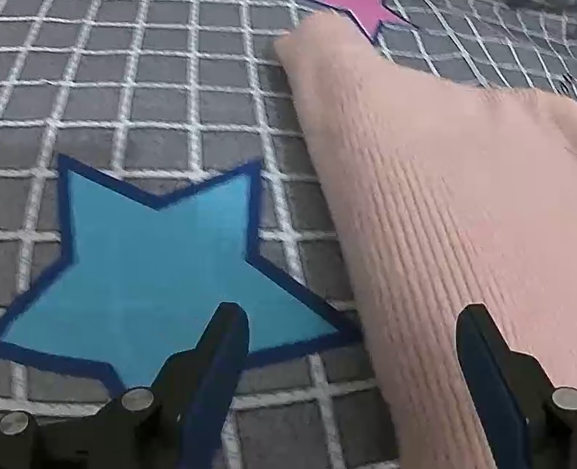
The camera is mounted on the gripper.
depth at point (251, 290):
20.0 centimetres
distance to point (230, 229) minus distance to point (402, 373):
6.1 centimetres
range offset point (513, 13) behind point (272, 100):
20.6 centimetres
point (453, 273) camera distance:
16.2 centimetres
spatial distance point (453, 273) to point (272, 100):
17.2 centimetres
camera-to-point (87, 115) distance:
23.7 centimetres
